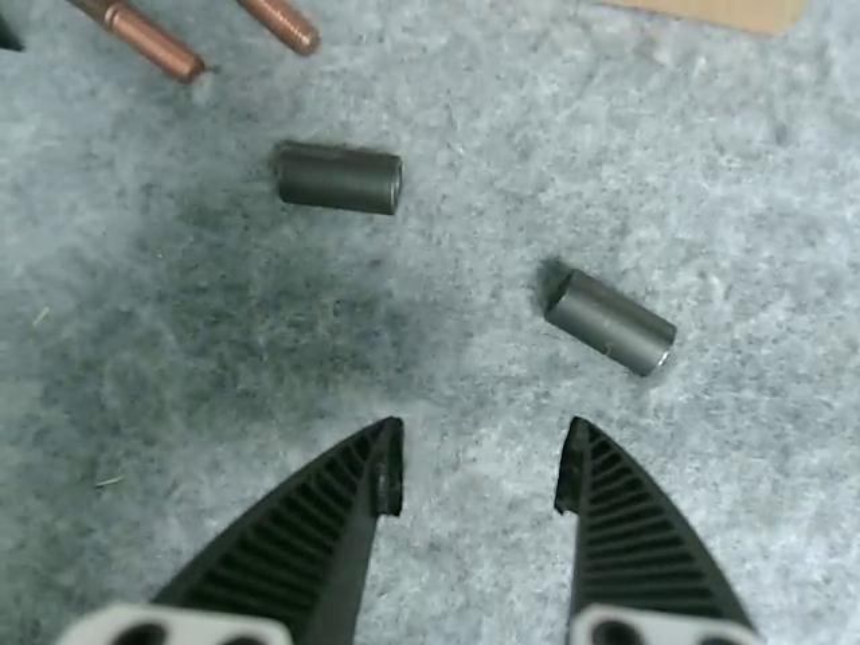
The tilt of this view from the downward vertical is 10°.
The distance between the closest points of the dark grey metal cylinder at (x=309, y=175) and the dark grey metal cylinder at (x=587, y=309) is 2.0 inches.
